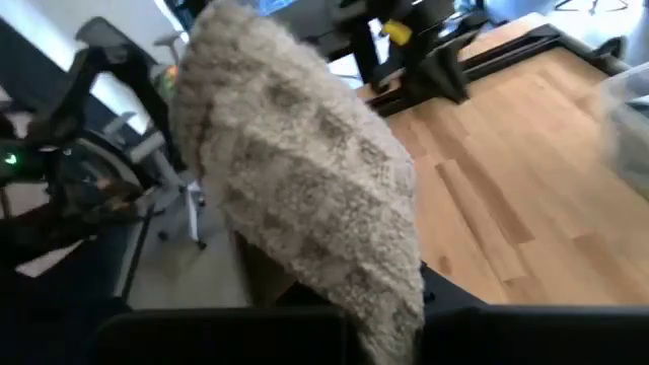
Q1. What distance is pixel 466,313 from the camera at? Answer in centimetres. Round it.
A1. 4 centimetres

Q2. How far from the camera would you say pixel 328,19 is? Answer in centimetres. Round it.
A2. 122 centimetres

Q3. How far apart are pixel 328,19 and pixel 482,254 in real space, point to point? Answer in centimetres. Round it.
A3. 103 centimetres

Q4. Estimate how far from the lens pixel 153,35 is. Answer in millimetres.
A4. 2811 millimetres

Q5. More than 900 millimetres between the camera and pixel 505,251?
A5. no

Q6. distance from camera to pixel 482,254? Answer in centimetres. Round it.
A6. 56 centimetres

